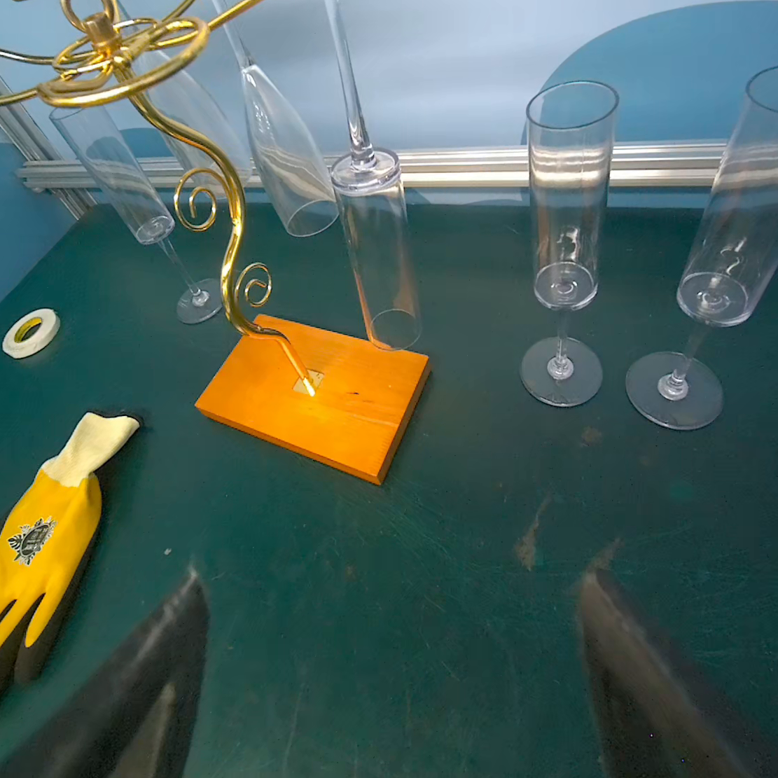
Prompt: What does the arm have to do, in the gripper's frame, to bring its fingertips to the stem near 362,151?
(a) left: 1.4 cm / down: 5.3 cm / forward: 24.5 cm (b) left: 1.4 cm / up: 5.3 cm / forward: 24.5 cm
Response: b

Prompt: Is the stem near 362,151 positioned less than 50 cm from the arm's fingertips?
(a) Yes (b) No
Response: a

